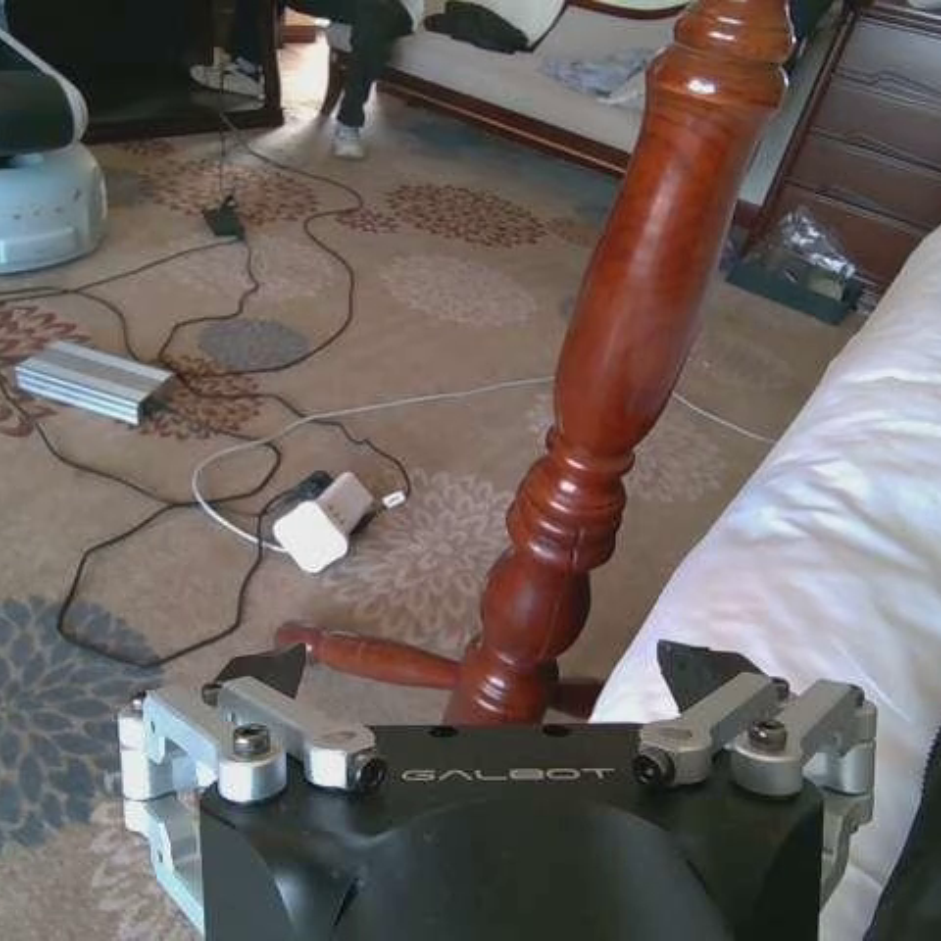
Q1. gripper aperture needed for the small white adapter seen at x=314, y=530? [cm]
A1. 9.7cm

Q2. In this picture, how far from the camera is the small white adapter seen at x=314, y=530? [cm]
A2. 119.5cm

